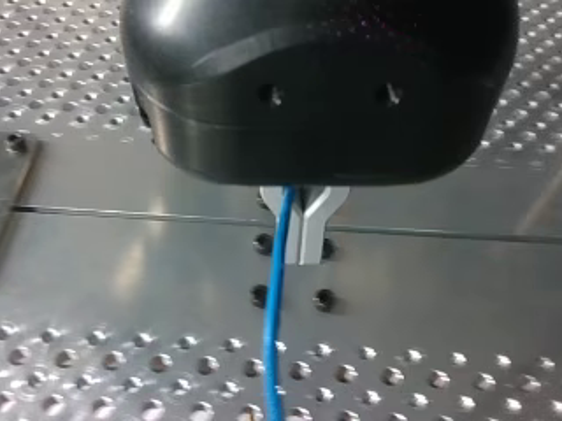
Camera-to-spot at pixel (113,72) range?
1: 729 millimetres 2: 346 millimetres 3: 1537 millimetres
2

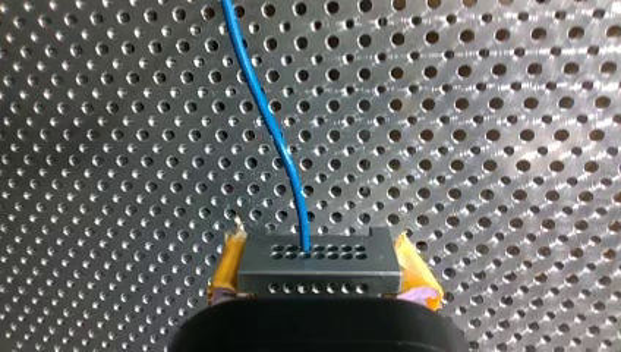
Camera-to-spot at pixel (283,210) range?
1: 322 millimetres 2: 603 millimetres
1

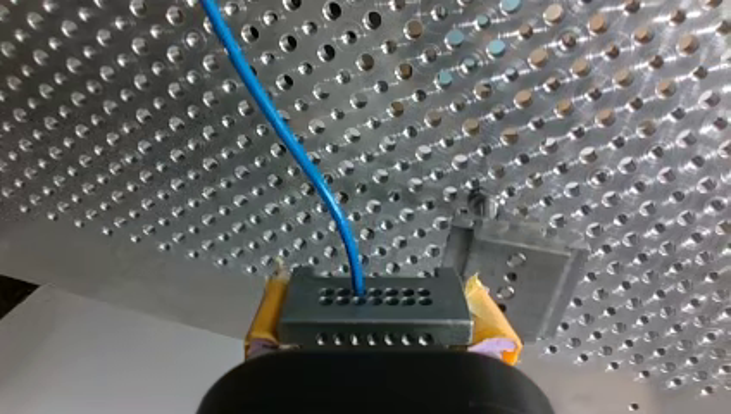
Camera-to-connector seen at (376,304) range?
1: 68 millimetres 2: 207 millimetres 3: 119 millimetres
3

